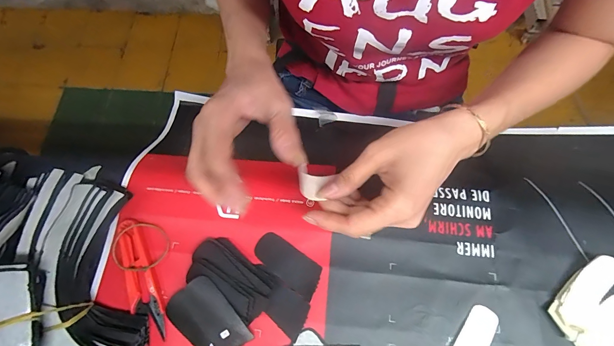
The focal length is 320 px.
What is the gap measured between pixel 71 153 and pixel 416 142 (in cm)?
132.5

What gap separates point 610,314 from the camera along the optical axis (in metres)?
0.29

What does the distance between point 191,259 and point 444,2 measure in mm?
318

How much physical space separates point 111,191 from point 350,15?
28.4 centimetres

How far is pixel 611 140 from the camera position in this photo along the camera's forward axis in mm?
414

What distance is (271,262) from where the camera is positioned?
1.039 feet

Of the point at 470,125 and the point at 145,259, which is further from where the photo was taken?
the point at 145,259

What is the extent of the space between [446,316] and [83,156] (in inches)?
51.59

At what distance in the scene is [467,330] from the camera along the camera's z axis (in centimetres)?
29.3

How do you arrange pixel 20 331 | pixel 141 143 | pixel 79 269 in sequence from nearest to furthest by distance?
pixel 20 331 → pixel 79 269 → pixel 141 143

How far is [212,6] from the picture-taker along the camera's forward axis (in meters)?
1.41

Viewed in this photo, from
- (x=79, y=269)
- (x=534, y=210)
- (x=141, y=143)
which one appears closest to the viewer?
(x=79, y=269)

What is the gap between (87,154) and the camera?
1.18m

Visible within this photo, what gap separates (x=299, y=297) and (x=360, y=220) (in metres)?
0.12

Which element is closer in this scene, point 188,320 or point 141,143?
point 188,320

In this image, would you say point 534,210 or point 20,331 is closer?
point 20,331

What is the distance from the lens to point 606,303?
291 millimetres

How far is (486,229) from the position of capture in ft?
1.05

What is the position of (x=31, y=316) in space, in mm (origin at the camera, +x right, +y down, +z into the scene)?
(-215, 111, 249)

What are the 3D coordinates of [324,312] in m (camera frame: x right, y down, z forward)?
(0.017, 0.132, 0.302)

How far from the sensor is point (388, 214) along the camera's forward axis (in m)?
0.23

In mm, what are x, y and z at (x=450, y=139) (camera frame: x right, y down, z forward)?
(112, -26, 248)

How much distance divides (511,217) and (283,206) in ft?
0.76
